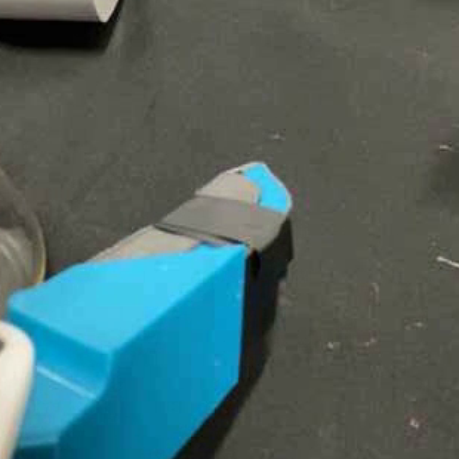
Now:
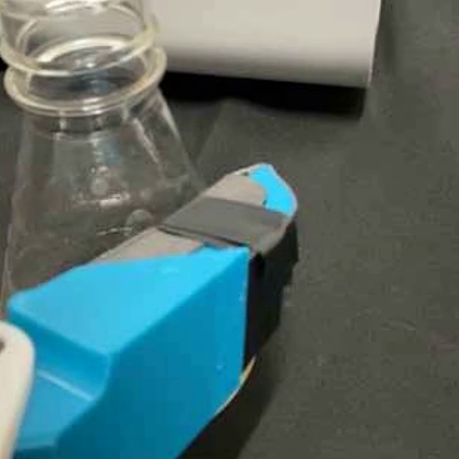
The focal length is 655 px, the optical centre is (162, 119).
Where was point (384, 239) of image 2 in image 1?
[99, 158]
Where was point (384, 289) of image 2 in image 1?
[87, 202]
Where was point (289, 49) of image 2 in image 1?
out of view
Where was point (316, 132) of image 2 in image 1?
[59, 68]
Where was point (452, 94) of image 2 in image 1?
[191, 26]
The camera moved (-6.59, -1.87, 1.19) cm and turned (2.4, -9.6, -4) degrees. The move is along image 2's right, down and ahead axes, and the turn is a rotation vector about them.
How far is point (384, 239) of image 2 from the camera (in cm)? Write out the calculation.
Same point in image 1: (99, 158)
Lens distortion: small
Corrected for the turn = (99, 158) rotated by (-2.4, 9.6, 4) degrees = (205, 185)
Shift in x = 205 - 384 = -179 px
Pixels from centre = 205 - 162 = 43 px
Depth = (focal length · move right - pixels from centre · move ahead) / shift = (655 · (-6.59) - 43 · 1.19) / (-179) = (-4316.45 - 51.17) / (-179) = -4367.62 / (-179) = 24.4 cm
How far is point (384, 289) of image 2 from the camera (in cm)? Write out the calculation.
Same point in image 1: (87, 202)
Lens distortion: small
Corrected for the turn = (87, 202) rotated by (-2.4, 9.6, 4) degrees = (190, 228)
Shift in x = 190 - 384 = -194 px
Pixels from centre = 190 - 162 = 28 px
Depth = (focal length · move right - pixels from centre · move ahead) / shift = (655 · (-6.59) - 28 · 1.19) / (-194) = (-4316.45 - 33.32) / (-194) = -4349.77 / (-194) = 22.4 cm
